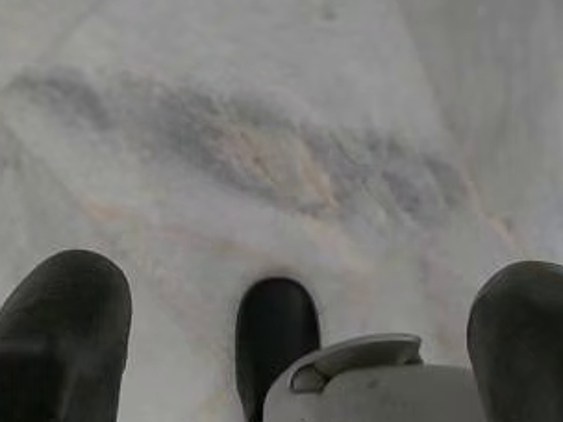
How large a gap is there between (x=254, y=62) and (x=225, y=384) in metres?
0.274

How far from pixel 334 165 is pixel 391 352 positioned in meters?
0.354

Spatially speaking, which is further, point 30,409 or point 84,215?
point 84,215

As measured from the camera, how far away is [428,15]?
2.123ft

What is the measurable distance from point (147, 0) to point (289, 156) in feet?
0.581

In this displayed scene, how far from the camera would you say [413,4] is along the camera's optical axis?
2.122 feet

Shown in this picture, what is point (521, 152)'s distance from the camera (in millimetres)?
648

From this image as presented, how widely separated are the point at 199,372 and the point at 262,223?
0.456 feet

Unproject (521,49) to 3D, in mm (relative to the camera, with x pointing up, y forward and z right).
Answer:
(135, 649, 200)

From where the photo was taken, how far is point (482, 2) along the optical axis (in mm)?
649

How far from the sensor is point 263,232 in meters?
0.638

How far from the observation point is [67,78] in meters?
0.637

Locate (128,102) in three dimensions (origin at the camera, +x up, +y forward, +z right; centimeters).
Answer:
(9.1, 63.7, -12.9)

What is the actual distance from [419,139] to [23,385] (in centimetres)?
59.8

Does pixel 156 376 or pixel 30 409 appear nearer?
pixel 30 409

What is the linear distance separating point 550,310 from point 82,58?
60.0 cm

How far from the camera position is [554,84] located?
64.9 cm

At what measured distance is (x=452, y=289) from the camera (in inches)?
25.30

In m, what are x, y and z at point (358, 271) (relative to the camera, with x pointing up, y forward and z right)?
(-0.052, 0.640, 0.065)

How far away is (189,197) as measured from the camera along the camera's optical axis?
0.637 metres
